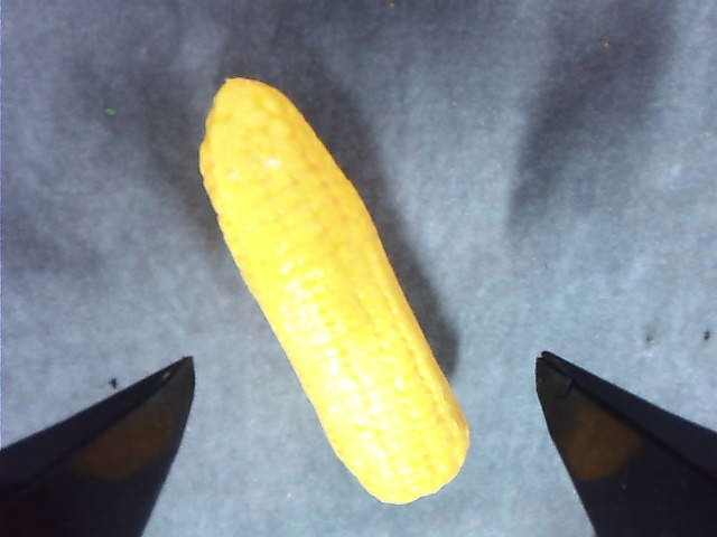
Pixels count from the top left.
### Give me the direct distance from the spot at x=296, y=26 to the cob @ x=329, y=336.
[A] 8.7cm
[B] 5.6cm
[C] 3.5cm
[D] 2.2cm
[A] 8.7cm

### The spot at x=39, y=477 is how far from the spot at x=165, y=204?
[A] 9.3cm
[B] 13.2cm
[A] 9.3cm

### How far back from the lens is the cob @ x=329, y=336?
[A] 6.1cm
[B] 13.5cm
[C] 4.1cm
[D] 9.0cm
[B] 13.5cm

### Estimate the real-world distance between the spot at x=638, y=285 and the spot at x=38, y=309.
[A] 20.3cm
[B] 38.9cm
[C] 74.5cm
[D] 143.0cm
[A] 20.3cm

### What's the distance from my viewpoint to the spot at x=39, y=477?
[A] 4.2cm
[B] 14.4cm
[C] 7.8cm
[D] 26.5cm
[C] 7.8cm

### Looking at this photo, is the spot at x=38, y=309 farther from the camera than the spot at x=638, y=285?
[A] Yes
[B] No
[B] No

